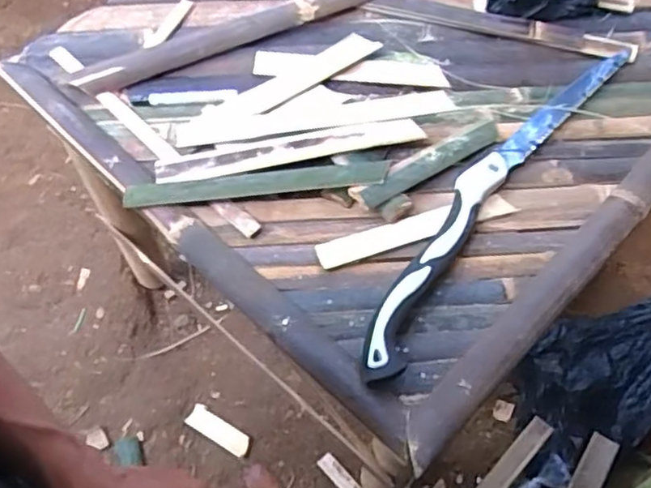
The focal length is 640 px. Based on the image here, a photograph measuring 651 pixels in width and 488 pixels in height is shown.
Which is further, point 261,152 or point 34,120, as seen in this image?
point 34,120

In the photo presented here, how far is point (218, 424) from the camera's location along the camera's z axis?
1.312 m

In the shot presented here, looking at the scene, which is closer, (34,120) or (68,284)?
(68,284)

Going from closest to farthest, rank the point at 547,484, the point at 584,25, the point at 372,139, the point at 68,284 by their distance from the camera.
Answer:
the point at 372,139 → the point at 584,25 → the point at 547,484 → the point at 68,284

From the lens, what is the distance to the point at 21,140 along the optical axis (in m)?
1.646

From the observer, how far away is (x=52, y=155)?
1622 mm

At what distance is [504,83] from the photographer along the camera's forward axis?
2.931ft

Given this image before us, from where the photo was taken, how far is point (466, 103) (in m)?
0.844

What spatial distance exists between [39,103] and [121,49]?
0.480ft

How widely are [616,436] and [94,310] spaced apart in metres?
1.111

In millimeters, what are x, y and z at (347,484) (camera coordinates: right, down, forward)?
(44, 466, 1239)

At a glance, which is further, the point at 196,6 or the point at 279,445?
the point at 279,445

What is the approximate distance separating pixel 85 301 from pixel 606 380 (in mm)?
1109

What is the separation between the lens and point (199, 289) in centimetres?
147.4

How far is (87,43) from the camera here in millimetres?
953

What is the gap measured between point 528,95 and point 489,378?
1.338ft

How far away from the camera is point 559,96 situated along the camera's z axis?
847 millimetres

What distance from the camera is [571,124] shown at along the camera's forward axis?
82.7 centimetres

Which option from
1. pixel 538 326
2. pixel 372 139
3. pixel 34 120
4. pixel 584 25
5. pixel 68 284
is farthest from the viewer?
pixel 34 120

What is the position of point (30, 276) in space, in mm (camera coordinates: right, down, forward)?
(-657, 71, 1458)

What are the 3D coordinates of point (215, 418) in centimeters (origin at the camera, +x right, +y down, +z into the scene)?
(-22.2, 35.5, 131.3)

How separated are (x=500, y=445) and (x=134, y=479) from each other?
3.144 ft

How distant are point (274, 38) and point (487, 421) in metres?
0.865
